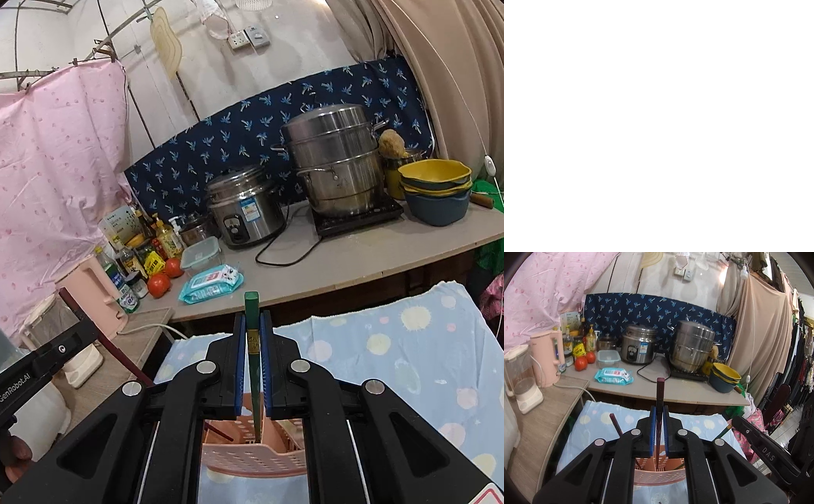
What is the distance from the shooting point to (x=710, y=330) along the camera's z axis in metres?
0.634

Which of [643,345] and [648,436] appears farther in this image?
[643,345]

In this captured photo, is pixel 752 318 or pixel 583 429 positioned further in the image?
pixel 752 318

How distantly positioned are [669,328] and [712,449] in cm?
102.5

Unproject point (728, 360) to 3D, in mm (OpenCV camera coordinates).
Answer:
(664, -164, 1000)

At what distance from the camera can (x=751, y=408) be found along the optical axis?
81.2 cm

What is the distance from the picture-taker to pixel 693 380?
80.4cm

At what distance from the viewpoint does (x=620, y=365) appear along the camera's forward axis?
75.4 centimetres

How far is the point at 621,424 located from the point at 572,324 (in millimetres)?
885

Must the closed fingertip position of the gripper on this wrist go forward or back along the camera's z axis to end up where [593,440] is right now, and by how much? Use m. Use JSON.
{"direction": "forward", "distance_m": 0.170}

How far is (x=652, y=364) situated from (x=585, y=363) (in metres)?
0.478

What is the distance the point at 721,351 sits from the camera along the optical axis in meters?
0.976

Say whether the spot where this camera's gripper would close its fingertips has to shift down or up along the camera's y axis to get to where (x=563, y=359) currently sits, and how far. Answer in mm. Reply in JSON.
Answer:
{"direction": "up", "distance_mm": 112}

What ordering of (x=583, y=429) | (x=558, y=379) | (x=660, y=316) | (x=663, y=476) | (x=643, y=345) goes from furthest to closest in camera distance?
1. (x=660, y=316)
2. (x=643, y=345)
3. (x=558, y=379)
4. (x=583, y=429)
5. (x=663, y=476)

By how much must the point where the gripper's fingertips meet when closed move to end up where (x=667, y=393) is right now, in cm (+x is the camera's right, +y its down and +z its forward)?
(4.1, 4.5, 48.0)

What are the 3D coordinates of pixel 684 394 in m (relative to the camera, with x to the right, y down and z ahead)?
(0.134, 0.092, 0.630)

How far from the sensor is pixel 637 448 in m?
0.066

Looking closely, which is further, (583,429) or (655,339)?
(655,339)

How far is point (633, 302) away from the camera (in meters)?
0.822

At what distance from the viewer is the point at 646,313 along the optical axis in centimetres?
88.0

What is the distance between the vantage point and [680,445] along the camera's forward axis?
7.0cm

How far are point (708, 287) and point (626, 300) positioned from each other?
802mm

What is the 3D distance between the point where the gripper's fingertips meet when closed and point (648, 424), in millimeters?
40

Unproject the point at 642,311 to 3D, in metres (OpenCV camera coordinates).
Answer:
(-0.133, -0.544, 0.871)

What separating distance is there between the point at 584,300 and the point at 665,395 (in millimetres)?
1058

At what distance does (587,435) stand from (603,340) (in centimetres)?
74.9

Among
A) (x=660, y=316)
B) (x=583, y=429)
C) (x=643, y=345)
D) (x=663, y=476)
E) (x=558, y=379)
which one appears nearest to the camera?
(x=663, y=476)
